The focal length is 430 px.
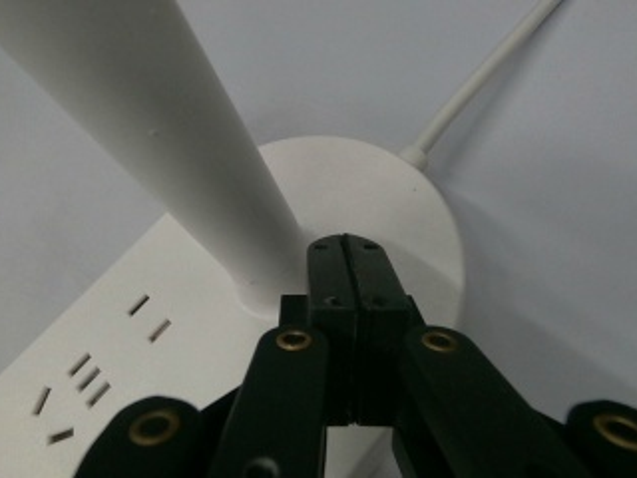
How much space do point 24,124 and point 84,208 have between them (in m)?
0.098

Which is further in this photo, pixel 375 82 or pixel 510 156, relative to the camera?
pixel 375 82

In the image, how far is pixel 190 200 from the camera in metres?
0.078

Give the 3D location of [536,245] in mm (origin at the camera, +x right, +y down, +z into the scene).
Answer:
(69, 2, 140)

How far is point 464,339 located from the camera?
0.234 ft

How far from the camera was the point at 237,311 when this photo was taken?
0.395 ft

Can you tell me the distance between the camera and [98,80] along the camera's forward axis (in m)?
0.054

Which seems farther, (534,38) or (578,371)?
(534,38)

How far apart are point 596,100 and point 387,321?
5.46 inches

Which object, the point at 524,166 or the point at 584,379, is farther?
the point at 524,166

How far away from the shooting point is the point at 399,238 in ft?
0.395

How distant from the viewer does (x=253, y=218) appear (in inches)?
3.45

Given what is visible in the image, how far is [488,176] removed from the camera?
156mm

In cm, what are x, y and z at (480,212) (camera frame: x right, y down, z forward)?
(5.5, -0.9, 15.1)

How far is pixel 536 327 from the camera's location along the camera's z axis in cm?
12.8

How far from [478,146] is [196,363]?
0.124 meters

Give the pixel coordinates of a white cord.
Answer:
[474,84]

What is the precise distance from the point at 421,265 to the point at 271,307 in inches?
1.60
